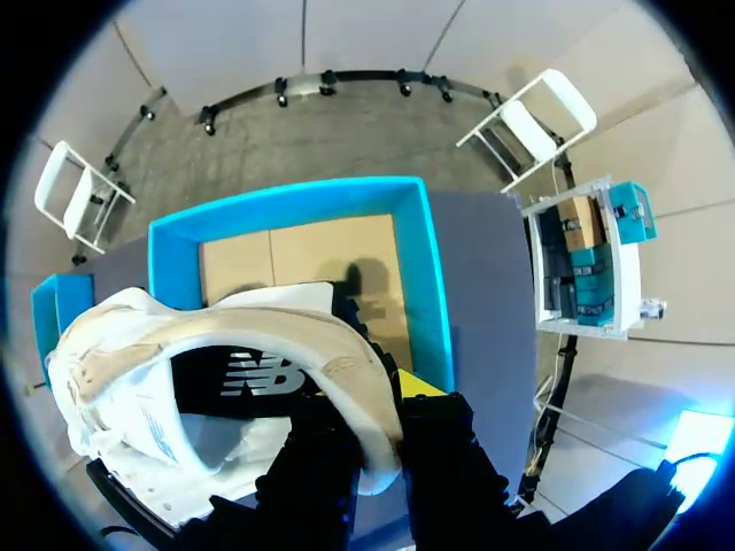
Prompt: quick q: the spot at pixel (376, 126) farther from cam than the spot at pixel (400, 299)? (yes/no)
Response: Yes.

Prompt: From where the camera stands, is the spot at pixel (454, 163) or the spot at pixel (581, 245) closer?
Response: spot at pixel (581, 245)

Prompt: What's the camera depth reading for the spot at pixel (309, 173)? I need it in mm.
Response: 1146

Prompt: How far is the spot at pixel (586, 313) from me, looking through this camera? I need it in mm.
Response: 979

